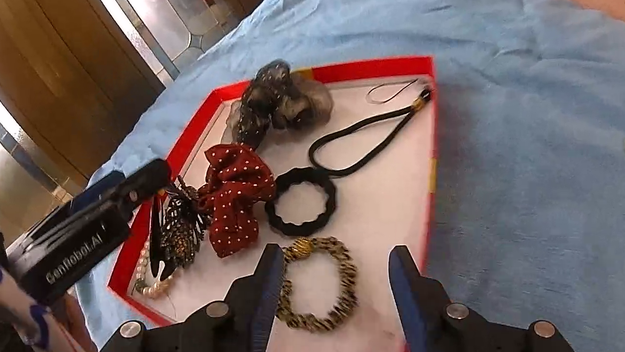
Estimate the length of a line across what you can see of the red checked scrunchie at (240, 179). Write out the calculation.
Real span ≈ 7.9 cm
Edge pixels: (223, 257), (245, 145)
Apparent span = √((245 - 223)² + (257 - 145)²) = 114 px
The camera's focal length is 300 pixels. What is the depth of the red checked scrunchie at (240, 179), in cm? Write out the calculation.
Distance = focal length × real span / apparent span = 300 × 7.9 / 114 = 20.8 cm
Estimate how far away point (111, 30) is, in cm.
61.5
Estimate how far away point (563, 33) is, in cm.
24.8
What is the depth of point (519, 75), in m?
0.228
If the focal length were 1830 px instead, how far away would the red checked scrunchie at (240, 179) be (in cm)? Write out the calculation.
Distance = focal length × real span / apparent span = 1830 × 7.9 / 114 = 126.8 cm
